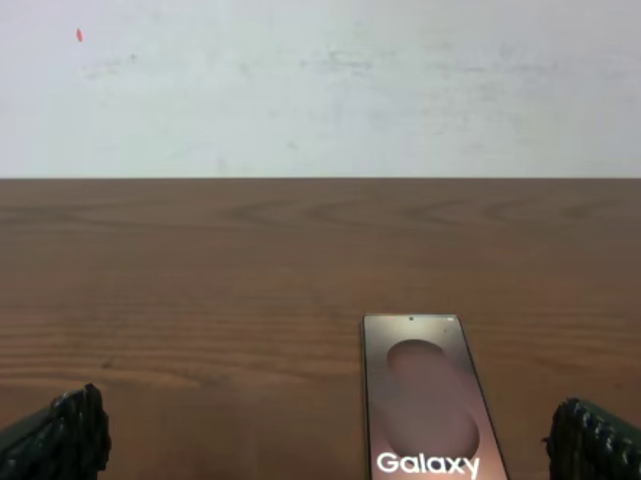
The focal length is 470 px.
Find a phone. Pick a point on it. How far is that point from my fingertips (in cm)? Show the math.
Where the fingertips would meet: at (324, 424), depth ≈ 9.5 cm
Phone: at (437, 472), depth ≈ 25.7 cm
Ahead = object depth - fingertip depth = 25.7 - 9.5 = 16.2 cm
Right of the fingertips ≈ 6.0 cm
Down from the fingertips ≈ 8.4 cm
Distance = √(ahead² + right² + down²) = √(16.2² + 6.0² + 8.4²) = 19.2 cm
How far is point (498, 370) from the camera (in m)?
0.337
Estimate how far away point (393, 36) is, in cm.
53.1
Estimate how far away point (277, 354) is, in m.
0.343
